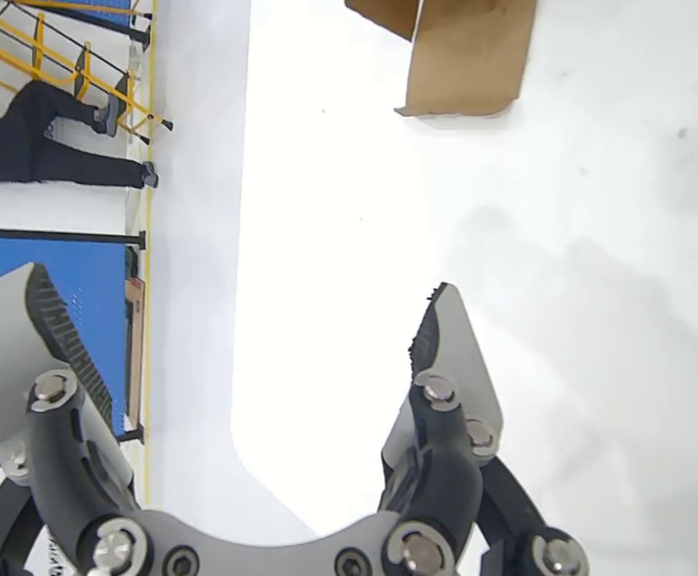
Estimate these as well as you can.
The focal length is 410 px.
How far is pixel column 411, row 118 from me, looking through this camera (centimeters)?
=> Maybe 29.9 cm.
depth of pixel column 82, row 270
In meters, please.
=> Around 2.363 m.
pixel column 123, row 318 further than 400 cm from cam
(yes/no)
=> no
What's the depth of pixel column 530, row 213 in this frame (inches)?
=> It's roughly 9.7 in from the lens.
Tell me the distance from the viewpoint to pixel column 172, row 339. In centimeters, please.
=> Roughly 225.7 cm from the viewpoint.
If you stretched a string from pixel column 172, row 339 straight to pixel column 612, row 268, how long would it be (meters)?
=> Estimated: 2.363 m.
